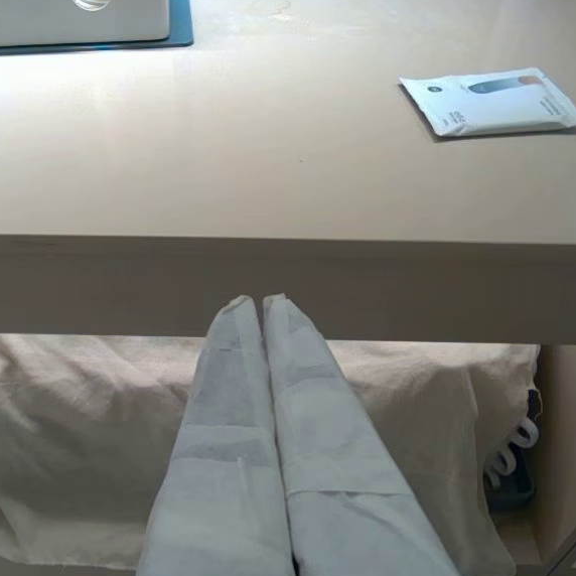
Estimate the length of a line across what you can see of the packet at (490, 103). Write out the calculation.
Real size ≈ 11.9 cm
Opposite edges: (420, 109), (566, 97)
Size in the image = √((566 − 420)² + (109 − 97)²) = 146 px
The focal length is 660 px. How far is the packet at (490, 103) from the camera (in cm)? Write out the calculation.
Depth = focal length × real size ÷ size in the image = 660 × 11.9 ÷ 146 = 53.8 cm
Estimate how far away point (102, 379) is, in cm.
75.8
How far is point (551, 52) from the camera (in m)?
0.59
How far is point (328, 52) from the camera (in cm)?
60.4
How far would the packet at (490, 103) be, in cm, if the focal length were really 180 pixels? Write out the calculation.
Depth = focal length × real size ÷ size in the image = 180 × 11.9 ÷ 146 = 14.7 cm
